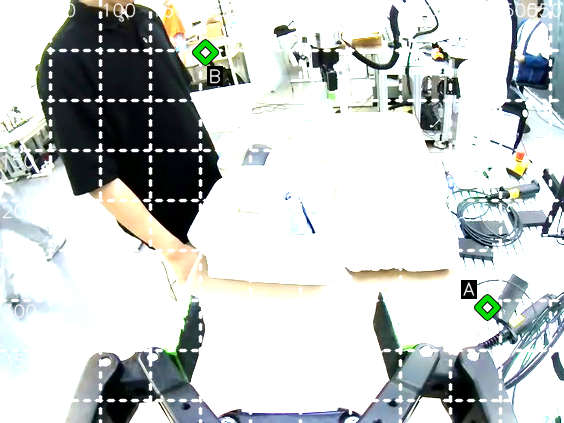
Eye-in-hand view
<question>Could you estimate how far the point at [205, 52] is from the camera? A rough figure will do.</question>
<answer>149 inches</answer>
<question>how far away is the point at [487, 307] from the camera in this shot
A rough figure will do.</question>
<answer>25 inches</answer>
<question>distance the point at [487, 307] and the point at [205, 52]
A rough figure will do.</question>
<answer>166 inches</answer>
